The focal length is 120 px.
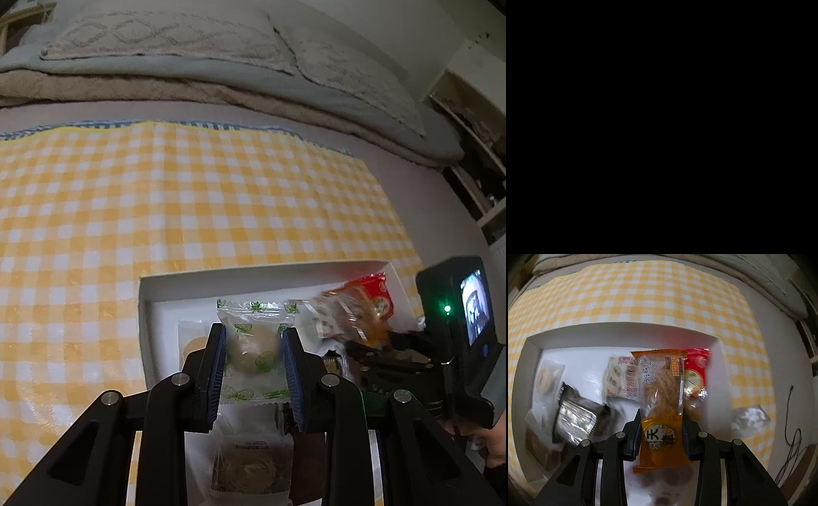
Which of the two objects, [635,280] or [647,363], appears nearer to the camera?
[647,363]

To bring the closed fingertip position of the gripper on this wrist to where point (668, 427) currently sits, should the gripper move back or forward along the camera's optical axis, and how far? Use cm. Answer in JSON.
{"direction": "back", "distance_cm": 4.3}

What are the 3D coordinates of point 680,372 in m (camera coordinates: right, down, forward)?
(0.016, -0.007, 0.097)

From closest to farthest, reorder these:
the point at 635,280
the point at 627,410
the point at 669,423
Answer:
the point at 669,423 → the point at 627,410 → the point at 635,280

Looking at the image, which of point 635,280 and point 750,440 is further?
point 635,280

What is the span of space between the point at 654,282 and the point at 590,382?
183 millimetres

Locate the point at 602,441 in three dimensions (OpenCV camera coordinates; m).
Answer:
(-0.041, 0.043, 0.068)

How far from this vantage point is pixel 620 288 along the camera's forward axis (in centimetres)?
14.2

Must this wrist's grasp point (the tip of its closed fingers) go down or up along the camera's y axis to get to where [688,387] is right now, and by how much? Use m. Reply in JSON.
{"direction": "up", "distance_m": 0.029}

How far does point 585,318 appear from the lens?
0.126 meters

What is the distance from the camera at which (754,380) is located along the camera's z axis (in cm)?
13.6

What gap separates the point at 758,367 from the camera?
0.143 meters

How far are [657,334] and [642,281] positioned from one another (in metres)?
0.126

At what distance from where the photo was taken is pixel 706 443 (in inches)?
2.50

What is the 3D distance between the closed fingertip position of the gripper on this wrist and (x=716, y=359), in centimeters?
9.0

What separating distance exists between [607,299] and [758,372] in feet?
0.843

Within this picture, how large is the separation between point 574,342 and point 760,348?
0.288 m

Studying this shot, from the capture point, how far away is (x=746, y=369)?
0.138m

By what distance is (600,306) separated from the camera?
0.435ft

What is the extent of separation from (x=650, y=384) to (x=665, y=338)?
0.061m

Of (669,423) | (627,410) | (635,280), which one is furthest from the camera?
(635,280)

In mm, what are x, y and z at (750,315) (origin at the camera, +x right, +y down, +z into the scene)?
(190, -139, 170)

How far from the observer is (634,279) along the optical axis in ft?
0.488

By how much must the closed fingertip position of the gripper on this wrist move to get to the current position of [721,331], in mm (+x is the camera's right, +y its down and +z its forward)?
(85, -107, 16)

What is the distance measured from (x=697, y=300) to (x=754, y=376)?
147 millimetres

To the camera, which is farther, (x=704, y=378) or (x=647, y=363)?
(x=704, y=378)

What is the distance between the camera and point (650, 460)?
0.080 m
